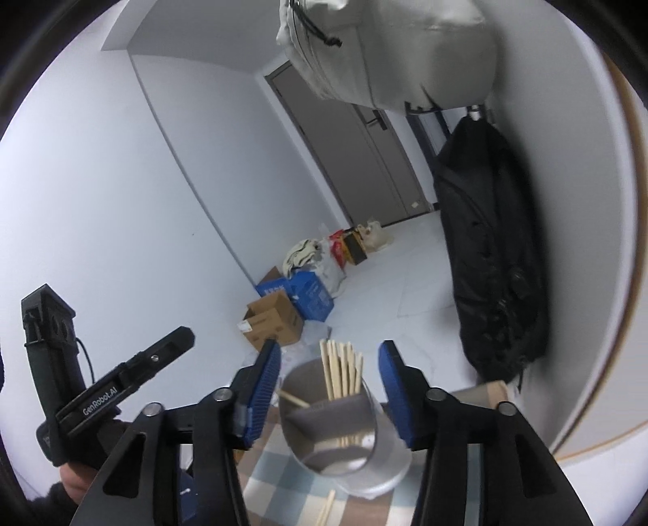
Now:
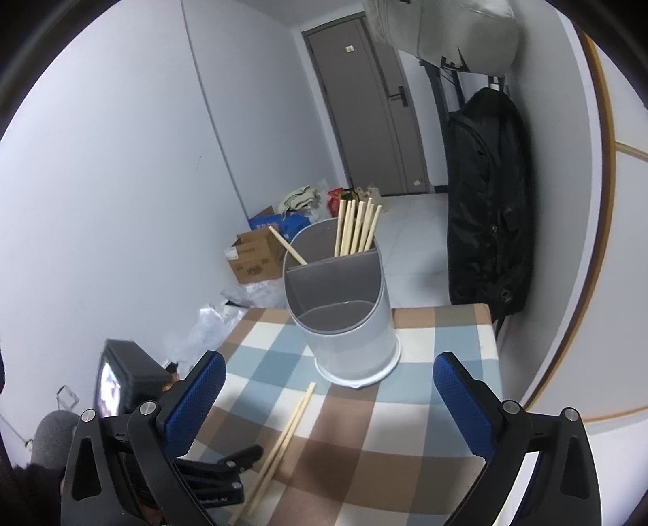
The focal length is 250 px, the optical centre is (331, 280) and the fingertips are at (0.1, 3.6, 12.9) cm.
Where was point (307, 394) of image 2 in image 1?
[329, 500]
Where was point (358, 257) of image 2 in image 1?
[348, 402]
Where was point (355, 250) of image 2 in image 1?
[347, 388]
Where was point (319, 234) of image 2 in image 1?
[309, 372]
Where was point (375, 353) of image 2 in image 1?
[382, 475]
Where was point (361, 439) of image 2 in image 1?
out of view
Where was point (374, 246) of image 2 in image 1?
[363, 387]
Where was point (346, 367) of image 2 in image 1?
[359, 488]
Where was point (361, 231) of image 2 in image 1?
[348, 370]
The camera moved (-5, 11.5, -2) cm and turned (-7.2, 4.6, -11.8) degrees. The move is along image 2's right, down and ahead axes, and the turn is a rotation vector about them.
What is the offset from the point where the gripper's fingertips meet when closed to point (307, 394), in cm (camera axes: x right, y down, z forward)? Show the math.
In image 1: (329, 500)
Lens distortion: too large to triangulate
Depth ≈ 29.0 cm
Right of the camera ≈ -3.0 cm
Down from the camera ≈ 14.2 cm
Offset = (right, down, depth) - fingertips = (-3.0, 14.2, 29.0) - (0.1, 3.6, 12.9) = (-3.1, 10.6, 16.1) cm
Between the fingers? no
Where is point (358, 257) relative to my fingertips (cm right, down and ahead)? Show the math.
In image 1: (348, 402)
Lens distortion: too large to triangulate
Depth ≈ 26.1 cm
Right of the camera = (x - centre x) * depth / focal length = (358 - 331) * 26.1 / 250 = 2.8 cm
Down from the camera = (y - centre y) * depth / focal length = (257 - 280) * 26.1 / 250 = -2.4 cm
Offset = (right, down, depth) - fingertips = (2.8, -2.4, 26.1) - (0.1, 3.6, 12.9) = (2.7, -6.0, 13.2) cm
Between the fingers? no
